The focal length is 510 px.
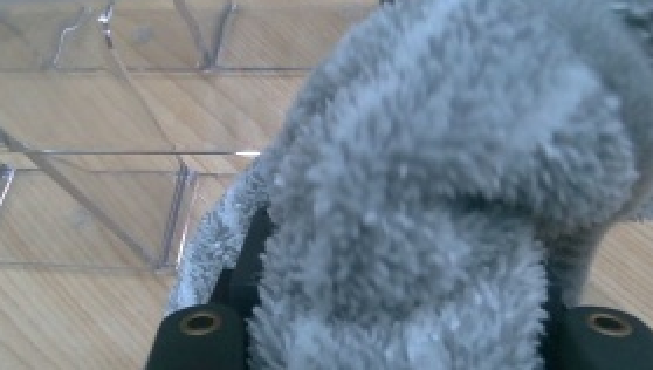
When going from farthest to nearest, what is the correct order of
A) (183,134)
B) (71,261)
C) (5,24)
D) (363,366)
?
1. (5,24)
2. (183,134)
3. (71,261)
4. (363,366)

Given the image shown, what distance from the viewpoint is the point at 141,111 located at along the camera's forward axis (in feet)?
0.73

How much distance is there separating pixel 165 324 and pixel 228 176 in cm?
13.2

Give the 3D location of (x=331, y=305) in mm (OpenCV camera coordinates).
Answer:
(1, 16, 68)

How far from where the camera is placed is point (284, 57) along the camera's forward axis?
23.2 cm

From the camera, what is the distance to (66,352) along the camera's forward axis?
0.563ft

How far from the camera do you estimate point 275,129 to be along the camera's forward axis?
8.32 inches

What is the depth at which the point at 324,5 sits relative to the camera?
0.25 meters

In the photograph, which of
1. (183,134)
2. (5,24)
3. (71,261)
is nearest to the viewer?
(71,261)

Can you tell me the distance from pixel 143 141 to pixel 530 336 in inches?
7.26

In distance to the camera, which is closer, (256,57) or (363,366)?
(363,366)

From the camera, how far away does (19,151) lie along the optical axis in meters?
0.22

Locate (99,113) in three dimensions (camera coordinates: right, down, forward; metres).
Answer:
(-0.100, -0.031, 0.226)

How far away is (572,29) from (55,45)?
252 mm

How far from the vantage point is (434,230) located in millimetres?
67

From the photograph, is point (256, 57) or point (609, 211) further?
point (256, 57)

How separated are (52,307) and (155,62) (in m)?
0.12

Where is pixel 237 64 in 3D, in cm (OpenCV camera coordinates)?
(-4.0, -5.4, 23.2)

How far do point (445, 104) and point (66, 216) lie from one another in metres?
0.18

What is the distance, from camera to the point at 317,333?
67 mm

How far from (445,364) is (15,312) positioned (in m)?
0.17

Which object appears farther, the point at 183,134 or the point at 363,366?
the point at 183,134

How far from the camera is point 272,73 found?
8.96 inches
